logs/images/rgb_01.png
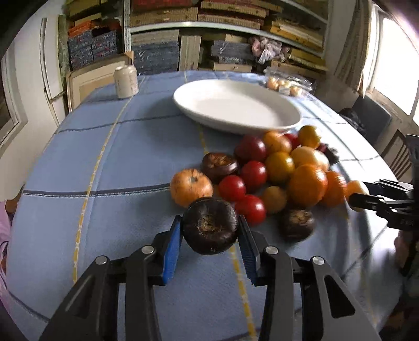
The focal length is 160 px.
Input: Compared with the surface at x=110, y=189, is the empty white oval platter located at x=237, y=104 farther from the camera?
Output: Yes.
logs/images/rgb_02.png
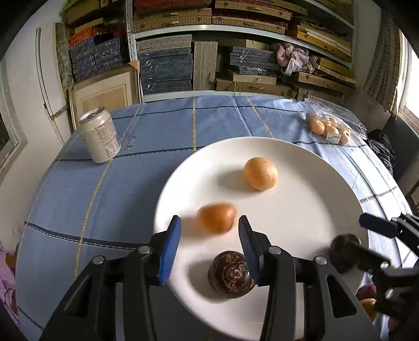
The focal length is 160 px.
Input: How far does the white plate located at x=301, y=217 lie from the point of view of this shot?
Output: 17.2 centimeters.
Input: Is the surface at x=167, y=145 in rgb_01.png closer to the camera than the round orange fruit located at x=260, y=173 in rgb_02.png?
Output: No.
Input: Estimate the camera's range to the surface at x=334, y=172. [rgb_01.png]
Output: 15.2 centimeters.
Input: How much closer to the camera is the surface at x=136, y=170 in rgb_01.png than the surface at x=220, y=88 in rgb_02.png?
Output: 86.9 centimeters.
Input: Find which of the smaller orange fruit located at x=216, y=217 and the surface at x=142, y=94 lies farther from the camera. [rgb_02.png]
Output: The surface at x=142, y=94.
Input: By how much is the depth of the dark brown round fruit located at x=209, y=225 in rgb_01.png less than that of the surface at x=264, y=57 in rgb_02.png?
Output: 77.3 centimeters.
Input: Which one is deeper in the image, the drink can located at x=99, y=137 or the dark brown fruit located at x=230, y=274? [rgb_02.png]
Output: The drink can.
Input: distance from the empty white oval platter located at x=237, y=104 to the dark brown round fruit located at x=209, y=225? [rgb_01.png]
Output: 29.2 centimeters.
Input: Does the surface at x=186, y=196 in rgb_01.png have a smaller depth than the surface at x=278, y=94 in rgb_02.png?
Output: Yes.
